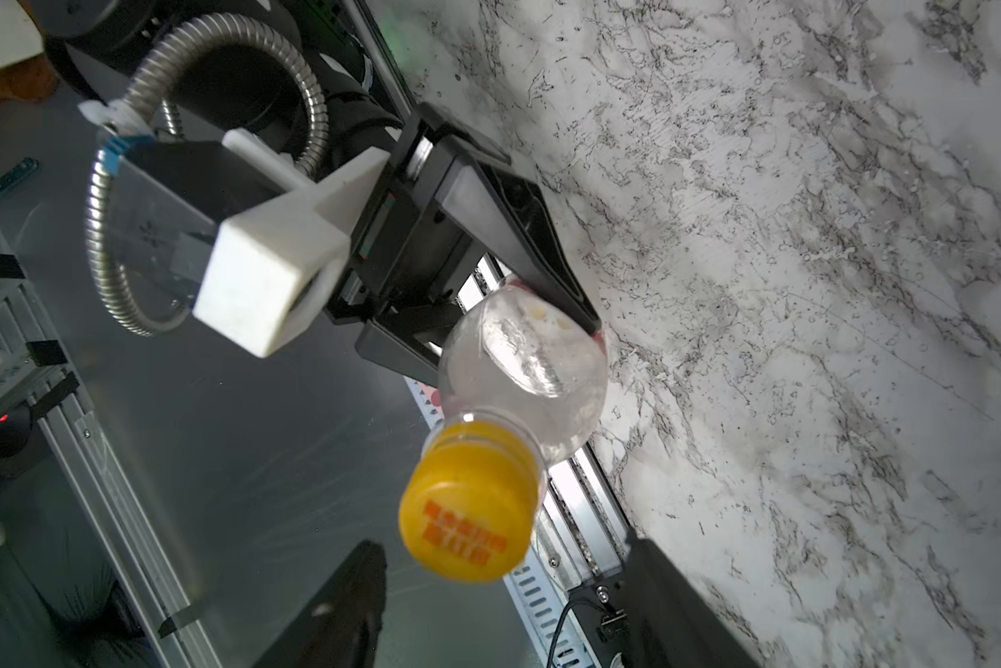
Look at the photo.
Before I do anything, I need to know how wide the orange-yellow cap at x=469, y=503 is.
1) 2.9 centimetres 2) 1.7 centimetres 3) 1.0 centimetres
1
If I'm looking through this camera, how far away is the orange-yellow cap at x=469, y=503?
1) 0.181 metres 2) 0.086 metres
2
